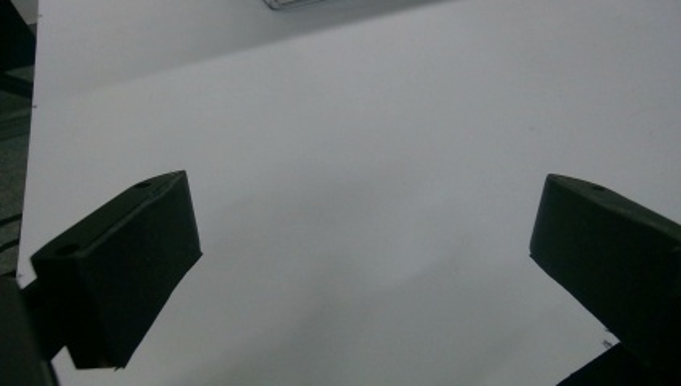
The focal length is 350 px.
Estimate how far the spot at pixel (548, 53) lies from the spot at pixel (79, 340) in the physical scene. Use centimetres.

about 30.1 cm

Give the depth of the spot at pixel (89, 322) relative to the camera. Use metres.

about 0.060 m

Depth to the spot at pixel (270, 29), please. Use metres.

about 0.265 m

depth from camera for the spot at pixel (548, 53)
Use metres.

about 0.249 m

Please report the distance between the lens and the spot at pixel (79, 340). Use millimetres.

about 62 mm

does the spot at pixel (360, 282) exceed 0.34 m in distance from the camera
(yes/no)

no

